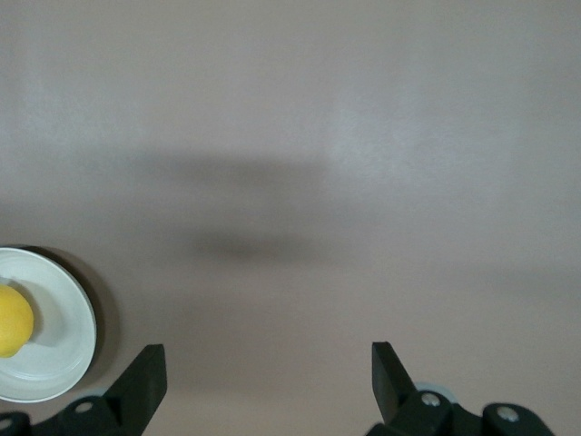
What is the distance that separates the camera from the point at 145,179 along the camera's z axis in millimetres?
398

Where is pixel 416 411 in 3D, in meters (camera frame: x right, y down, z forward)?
(0.035, 0.054, 0.099)

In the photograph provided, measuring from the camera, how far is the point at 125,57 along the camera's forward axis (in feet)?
1.23

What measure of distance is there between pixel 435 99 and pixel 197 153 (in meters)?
0.26

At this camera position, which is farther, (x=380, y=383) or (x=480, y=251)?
(x=480, y=251)

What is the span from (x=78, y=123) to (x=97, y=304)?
0.715 ft

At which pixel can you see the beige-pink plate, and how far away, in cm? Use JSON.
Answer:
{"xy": [64, 345], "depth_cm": 43.3}

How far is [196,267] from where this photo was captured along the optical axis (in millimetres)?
413

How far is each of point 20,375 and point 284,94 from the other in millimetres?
478

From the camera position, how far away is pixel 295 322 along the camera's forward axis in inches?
16.40

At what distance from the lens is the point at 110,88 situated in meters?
0.38

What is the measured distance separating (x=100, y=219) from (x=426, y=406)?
1.349ft

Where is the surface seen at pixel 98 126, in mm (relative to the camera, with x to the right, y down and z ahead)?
(-218, -104, 391)

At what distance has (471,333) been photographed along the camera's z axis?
1.321ft

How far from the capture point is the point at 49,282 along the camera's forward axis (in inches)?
16.46

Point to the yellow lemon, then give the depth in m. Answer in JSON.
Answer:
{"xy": [12, 322], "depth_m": 0.391}

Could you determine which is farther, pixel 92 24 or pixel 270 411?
pixel 270 411

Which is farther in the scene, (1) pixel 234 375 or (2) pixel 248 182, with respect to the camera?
(1) pixel 234 375

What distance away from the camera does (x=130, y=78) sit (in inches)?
14.92
